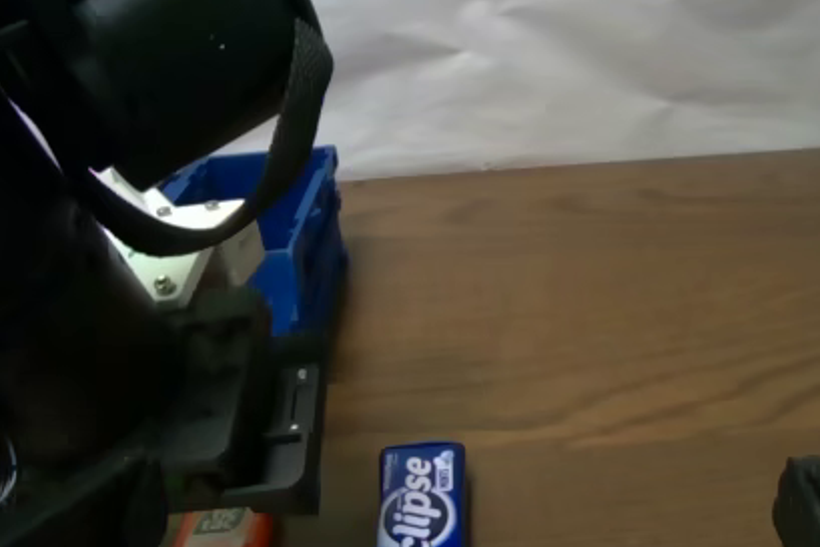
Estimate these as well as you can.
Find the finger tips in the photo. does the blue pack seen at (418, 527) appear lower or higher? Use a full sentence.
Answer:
The blue pack seen at (418, 527) is lower in the photo.
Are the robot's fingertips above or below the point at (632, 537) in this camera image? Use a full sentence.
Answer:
The robot's fingertips appear above the point at (632, 537) in the camera image.
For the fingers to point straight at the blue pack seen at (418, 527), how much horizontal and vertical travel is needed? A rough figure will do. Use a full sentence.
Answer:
Centering the claw on the blue pack seen at (418, 527) means moving it 3 cm left and 15 cm down.
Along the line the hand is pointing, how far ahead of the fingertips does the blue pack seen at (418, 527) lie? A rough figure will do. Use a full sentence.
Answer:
Along the gripper's pointing direction, the blue pack seen at (418, 527) lies ahead of the fingertips by 10 cm.
